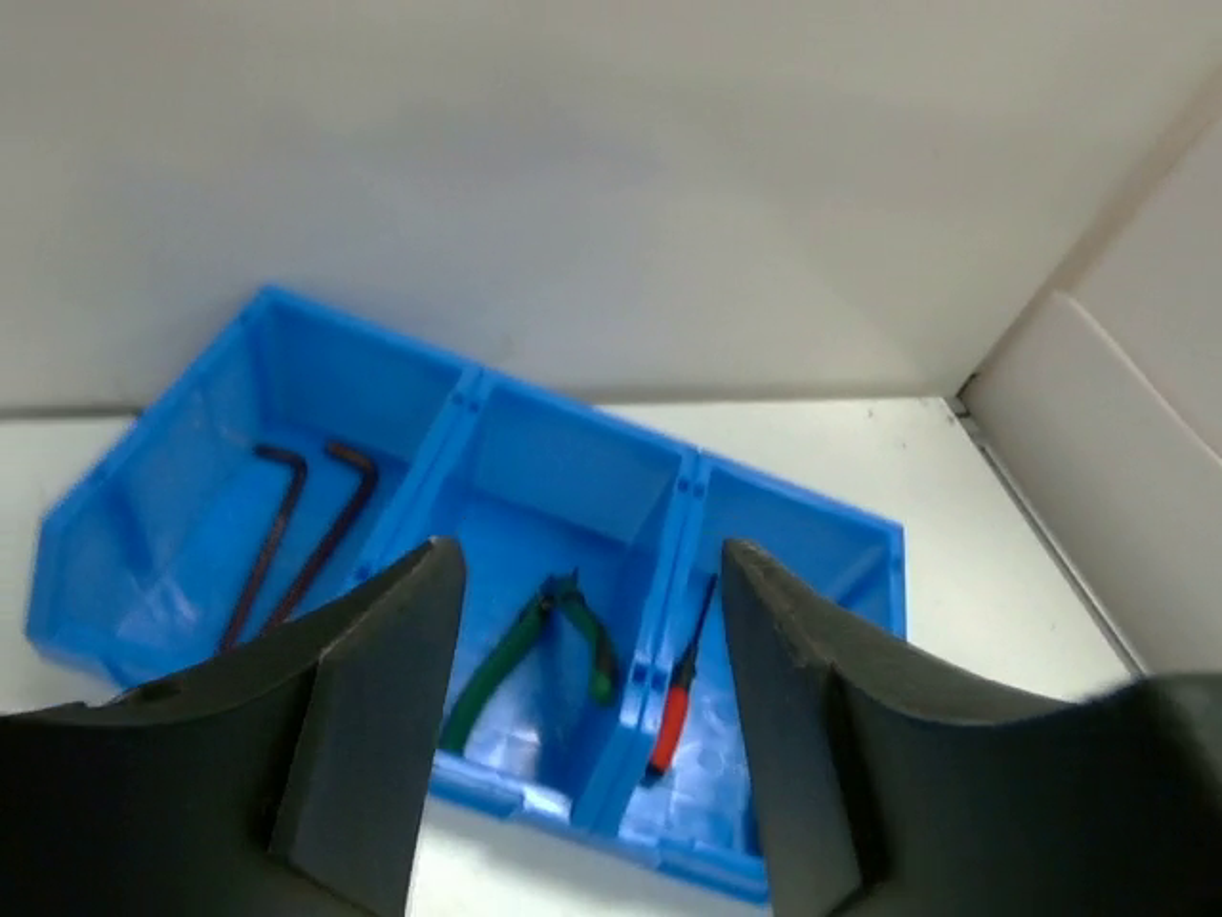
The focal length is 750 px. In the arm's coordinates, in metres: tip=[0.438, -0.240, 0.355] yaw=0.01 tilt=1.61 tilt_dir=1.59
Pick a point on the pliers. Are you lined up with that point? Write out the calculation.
Pliers: at (558, 593)
Spot straight below the gripper: (425, 903)
Error right in the picture ≈ 0.055 m
Error up in the picture ≈ 0.178 m
Picture right, in the arm's axes = (cos(yaw), sin(yaw)) = (cos(0.01), sin(0.01)) = (1.000, 0.010)
Picture up, in the arm's axes = (-sin(yaw), cos(yaw)) = (-0.010, 1.000)
Move = error right * picture right + error up * picture up = 0.055 * (1.000, 0.010) + 0.178 * (-0.010, 1.000) = (0.053, 0.179) m
New position = tip + move = (0.438, -0.240) + (0.053, 0.179) = (0.491, -0.061) m
Distance to move = sqrt(0.053^2 + 0.179^2) = 0.187 m
Lined up (within 0.02 m)? 0.187 >= 0.02, so no
